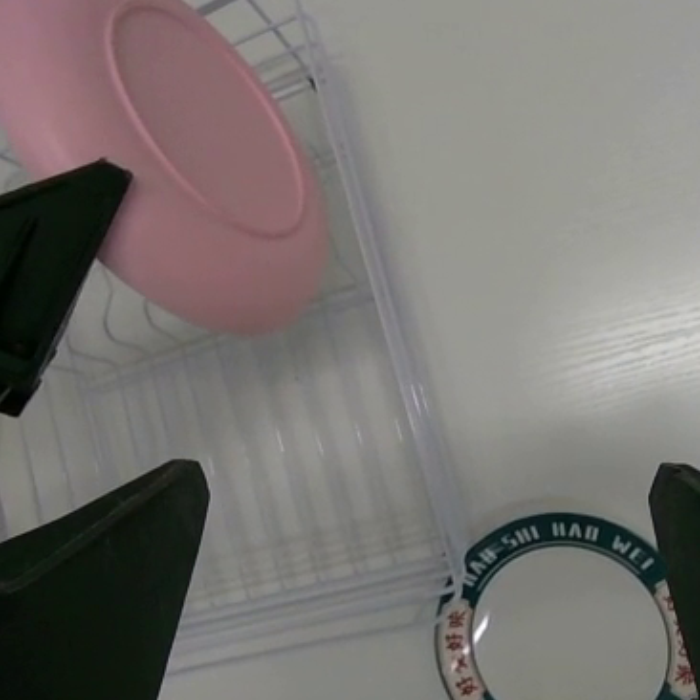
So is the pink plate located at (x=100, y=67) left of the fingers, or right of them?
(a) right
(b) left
b
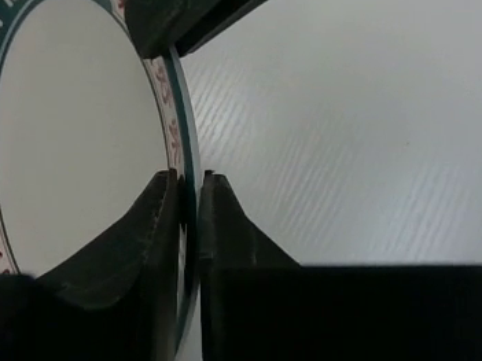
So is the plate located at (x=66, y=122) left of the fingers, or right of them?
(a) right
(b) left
b
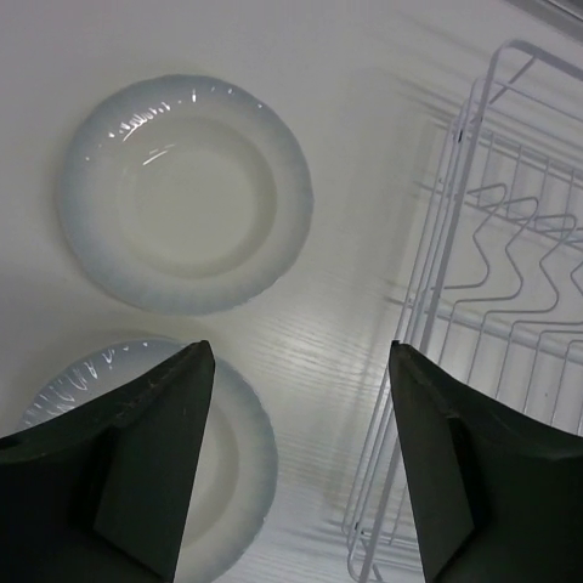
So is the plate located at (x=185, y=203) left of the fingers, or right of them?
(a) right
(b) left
b
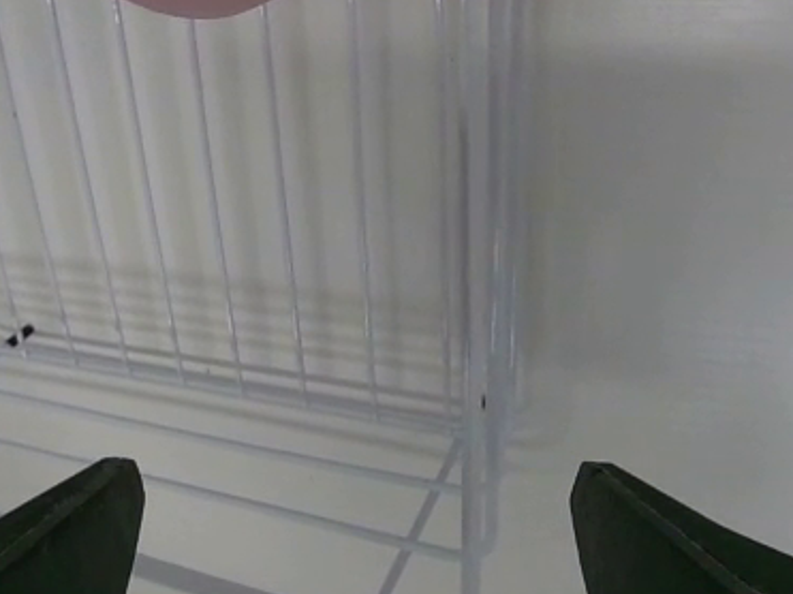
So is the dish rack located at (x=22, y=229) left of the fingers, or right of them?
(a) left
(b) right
a
